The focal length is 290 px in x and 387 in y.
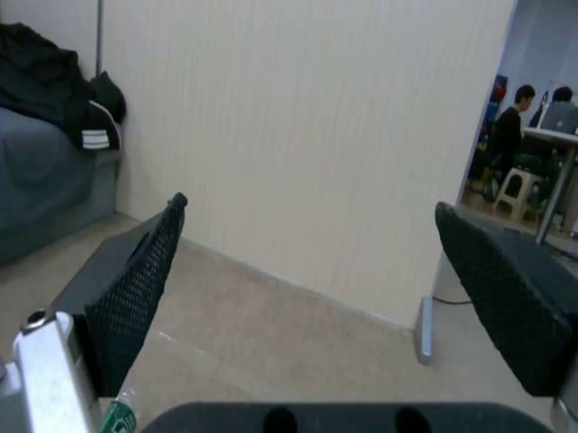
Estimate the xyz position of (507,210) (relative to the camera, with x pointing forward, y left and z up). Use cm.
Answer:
(394.1, -293.3, 8.8)

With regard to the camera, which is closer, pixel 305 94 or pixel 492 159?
pixel 305 94

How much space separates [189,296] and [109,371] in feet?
2.796

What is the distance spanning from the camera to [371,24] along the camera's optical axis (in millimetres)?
879

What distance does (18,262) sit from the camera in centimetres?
81.3

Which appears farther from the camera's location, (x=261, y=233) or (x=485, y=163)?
(x=485, y=163)

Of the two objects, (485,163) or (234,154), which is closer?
(234,154)

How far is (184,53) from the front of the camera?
3.298ft

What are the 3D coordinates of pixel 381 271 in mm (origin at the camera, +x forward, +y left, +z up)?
(1006, -312, -136)

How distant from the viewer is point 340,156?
3.166 ft

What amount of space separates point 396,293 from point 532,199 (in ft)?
12.653

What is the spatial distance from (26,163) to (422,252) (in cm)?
115.8

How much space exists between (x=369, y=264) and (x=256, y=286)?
39.1 cm

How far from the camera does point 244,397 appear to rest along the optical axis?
663 millimetres

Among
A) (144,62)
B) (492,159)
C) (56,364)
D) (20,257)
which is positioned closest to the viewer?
(56,364)

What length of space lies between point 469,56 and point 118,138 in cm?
116.8

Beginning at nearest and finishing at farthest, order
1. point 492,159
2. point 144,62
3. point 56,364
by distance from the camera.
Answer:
point 56,364 → point 144,62 → point 492,159

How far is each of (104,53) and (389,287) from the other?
3.932ft

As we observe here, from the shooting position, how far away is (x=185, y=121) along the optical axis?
3.441 ft

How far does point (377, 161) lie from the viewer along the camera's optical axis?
0.945 meters

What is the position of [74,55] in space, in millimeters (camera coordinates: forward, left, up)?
(1049, 777, 442)

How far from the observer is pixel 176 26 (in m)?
0.994

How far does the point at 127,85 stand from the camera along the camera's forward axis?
1.068 meters
